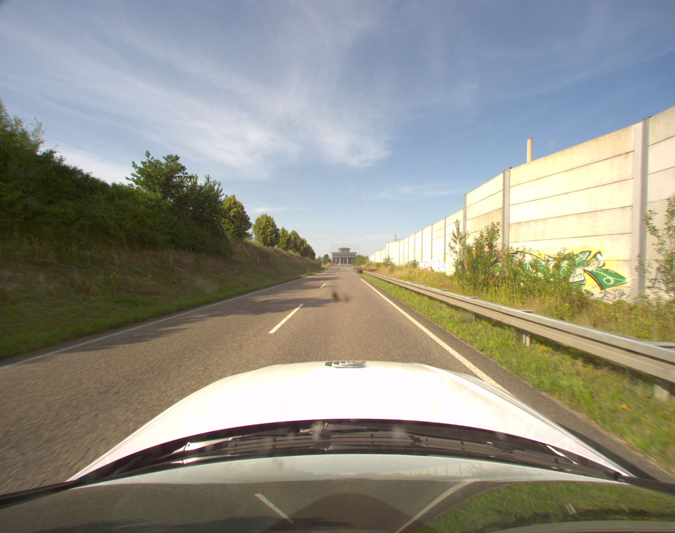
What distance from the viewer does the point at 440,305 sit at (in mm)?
8815

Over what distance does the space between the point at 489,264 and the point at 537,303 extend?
5069 mm

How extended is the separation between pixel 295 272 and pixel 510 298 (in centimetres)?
4037

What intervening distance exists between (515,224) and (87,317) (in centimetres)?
1871

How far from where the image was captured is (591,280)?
1053 cm

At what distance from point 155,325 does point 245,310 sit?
255 cm

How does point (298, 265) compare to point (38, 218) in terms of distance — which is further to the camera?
point (298, 265)

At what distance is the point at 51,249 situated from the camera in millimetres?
10098

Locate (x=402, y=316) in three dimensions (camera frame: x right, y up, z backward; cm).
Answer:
(177, -149, -743)

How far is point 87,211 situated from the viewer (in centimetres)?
1180

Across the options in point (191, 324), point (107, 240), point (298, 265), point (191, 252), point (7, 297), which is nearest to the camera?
point (191, 324)

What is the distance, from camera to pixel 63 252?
10.3 metres

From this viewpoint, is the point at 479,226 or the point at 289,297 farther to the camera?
the point at 479,226

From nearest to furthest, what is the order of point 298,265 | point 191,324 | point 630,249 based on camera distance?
1. point 191,324
2. point 630,249
3. point 298,265

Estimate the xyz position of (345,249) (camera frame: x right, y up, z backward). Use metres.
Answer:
(0.61, 2.42, -41.10)

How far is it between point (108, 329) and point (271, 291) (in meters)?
9.54

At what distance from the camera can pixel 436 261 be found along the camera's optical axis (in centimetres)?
3203

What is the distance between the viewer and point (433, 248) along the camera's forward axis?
33049mm

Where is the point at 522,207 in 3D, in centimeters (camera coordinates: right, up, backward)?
(944, 299, -1321)

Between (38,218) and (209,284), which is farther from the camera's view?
(209,284)

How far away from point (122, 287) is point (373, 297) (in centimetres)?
1115

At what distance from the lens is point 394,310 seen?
850cm

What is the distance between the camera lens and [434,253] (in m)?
32.9
